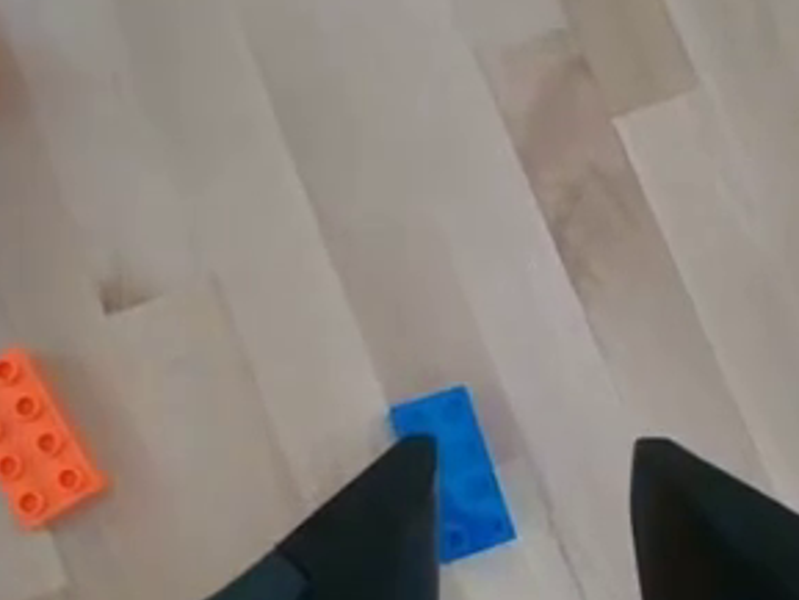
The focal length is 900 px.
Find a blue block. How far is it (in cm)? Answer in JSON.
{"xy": [471, 474], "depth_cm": 35.5}
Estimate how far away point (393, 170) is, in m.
0.392
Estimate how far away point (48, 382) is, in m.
0.359
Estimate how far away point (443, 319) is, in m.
0.383
